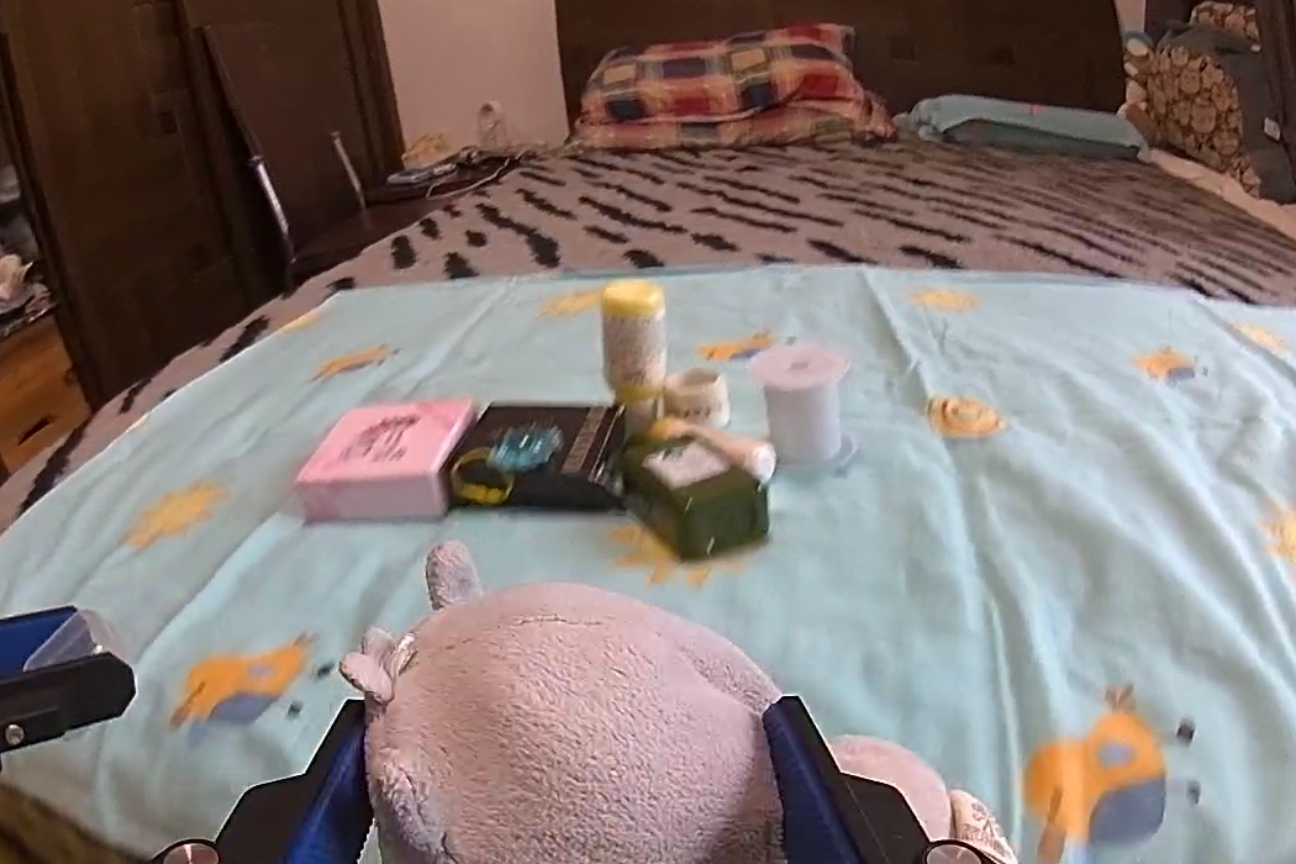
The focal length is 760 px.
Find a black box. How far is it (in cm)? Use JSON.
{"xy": [521, 454], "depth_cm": 32.3}
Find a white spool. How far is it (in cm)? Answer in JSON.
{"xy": [796, 375], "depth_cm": 31.3}
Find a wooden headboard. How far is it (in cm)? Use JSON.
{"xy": [939, 25], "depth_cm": 136.6}
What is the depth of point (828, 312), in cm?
48.7
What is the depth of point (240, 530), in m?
0.359
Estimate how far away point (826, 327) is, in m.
0.466
